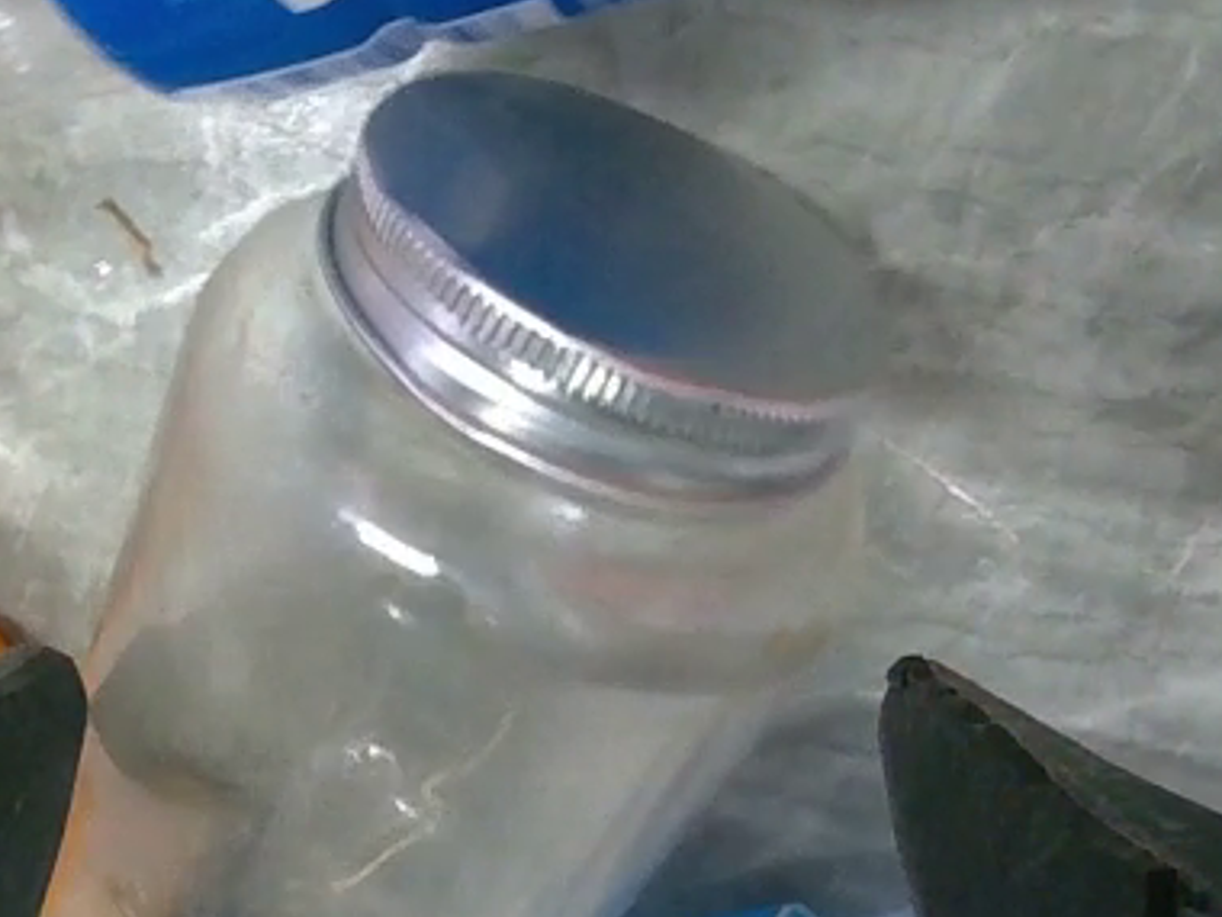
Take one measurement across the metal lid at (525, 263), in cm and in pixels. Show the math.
Real size ~ 5.2 cm
Edge pixels: (346, 189), (856, 401)
Apparent size = sqrt((856 - 346)**2 + (401 - 189)**2) = 552 px
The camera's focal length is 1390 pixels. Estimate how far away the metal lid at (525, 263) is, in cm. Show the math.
Distance = focal length * real size / apparent size = 1390 * 5.2 / 552 = 13.1 cm
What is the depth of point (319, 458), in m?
0.124
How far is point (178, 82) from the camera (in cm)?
11.6
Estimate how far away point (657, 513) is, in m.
0.122
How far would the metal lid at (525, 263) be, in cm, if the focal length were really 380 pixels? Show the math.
Distance = focal length * real size / apparent size = 380 * 5.2 / 552 = 3.6 cm
